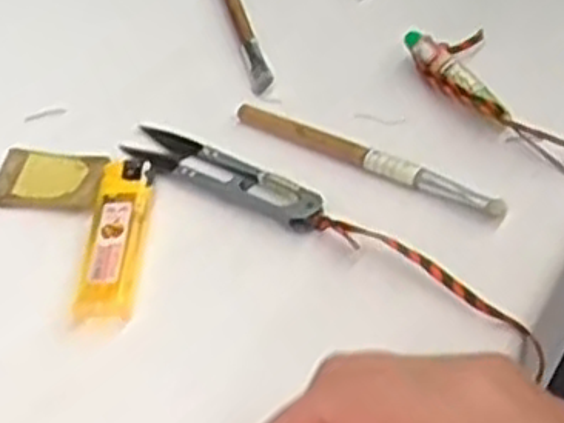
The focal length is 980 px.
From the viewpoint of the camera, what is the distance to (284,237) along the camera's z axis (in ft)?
1.29

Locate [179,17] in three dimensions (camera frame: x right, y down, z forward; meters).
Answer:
(-0.053, -0.101, 0.513)

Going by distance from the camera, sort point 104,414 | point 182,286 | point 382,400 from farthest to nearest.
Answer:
point 182,286 > point 104,414 > point 382,400

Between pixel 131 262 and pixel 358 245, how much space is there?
0.09 m

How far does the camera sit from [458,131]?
1.399ft

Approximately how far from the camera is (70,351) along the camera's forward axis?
0.37 meters

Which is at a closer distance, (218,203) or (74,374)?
(74,374)

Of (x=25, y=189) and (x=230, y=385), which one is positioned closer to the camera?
(x=230, y=385)

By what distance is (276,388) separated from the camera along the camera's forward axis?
34.9 centimetres

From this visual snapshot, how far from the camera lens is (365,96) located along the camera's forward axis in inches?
17.77

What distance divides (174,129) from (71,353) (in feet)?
0.40

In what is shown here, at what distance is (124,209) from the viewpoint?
40.4 centimetres

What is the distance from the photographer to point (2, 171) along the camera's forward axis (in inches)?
17.20

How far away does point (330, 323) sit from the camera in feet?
1.21

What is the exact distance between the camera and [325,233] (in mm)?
393

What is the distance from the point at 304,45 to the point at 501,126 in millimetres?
109

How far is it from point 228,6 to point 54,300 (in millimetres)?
195

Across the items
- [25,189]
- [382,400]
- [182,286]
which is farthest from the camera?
[25,189]

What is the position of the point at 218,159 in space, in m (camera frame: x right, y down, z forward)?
(-0.028, -0.023, 0.430)

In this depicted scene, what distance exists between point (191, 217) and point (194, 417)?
9.2 cm

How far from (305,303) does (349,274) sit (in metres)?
0.02

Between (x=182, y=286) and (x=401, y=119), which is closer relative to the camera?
(x=182, y=286)

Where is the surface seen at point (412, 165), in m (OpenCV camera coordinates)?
(0.054, -0.019, 0.407)
